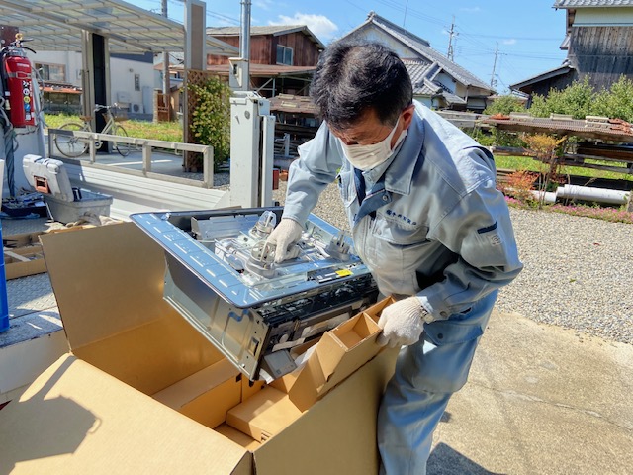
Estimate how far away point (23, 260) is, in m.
2.529
